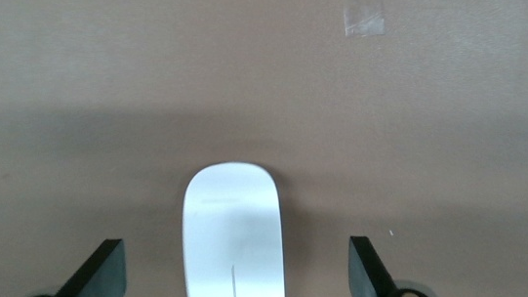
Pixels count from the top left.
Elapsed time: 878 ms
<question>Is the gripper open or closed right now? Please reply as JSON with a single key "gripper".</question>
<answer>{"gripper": "open"}</answer>
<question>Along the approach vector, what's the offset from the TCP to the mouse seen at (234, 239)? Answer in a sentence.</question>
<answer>Ignoring sideways offset, the mouse seen at (234, 239) is ahead of the fingertips along the gripper's axis by 54 millimeters.</answer>
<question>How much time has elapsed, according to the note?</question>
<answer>The elapsed time is 878 ms.</answer>
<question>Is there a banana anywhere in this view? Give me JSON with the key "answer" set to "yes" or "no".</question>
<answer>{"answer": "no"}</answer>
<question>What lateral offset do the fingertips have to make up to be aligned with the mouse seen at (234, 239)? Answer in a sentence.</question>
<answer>The lateral offset of the mouse seen at (234, 239) from the gripper fingertips is 6 millimeters to the left.</answer>
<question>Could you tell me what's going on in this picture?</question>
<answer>A smooth white object with a rounded top, which looks like a computer mouse, lies on a plain brownish surface. Two dark gripper fingers reach in from the bottom edge, one on either side of it. A small piece of clear tape is stuck to the surface near the top.</answer>
